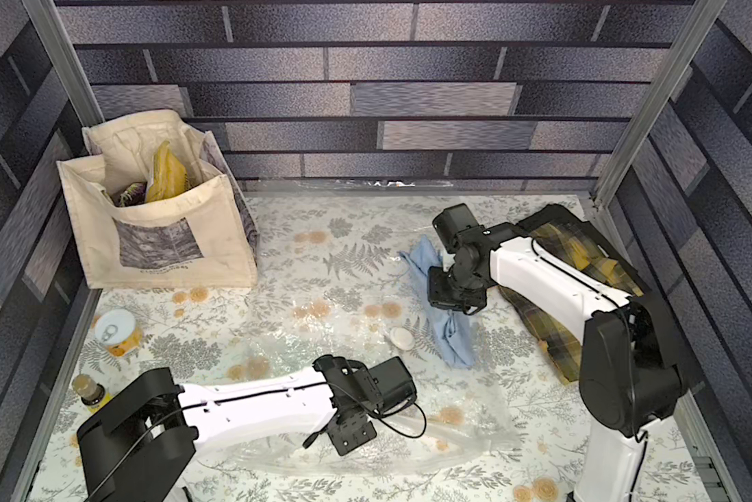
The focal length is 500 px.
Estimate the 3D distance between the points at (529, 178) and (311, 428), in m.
0.913
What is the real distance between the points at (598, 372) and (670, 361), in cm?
7.5
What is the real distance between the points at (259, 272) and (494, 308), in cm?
50.2
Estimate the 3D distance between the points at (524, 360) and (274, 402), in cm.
61.0
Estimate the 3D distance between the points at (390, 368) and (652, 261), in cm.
76.1
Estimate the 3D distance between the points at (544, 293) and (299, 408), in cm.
32.1
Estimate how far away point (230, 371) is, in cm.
94.3
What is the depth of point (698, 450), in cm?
87.3
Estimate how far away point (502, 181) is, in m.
1.257
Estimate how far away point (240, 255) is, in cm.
99.6
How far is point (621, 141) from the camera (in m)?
1.145
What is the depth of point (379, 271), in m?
1.090
